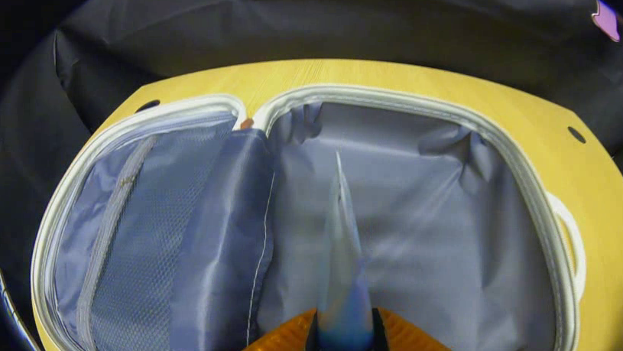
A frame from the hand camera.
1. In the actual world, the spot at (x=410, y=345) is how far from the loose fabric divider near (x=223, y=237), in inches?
4.2 inches
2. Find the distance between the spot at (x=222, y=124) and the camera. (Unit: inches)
8.0 inches
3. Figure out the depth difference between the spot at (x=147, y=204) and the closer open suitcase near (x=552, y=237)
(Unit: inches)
2.6 inches
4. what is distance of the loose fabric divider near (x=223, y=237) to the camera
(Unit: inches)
4.4 inches
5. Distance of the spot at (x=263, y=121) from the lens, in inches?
6.8 inches
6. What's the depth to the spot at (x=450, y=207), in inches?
7.1 inches
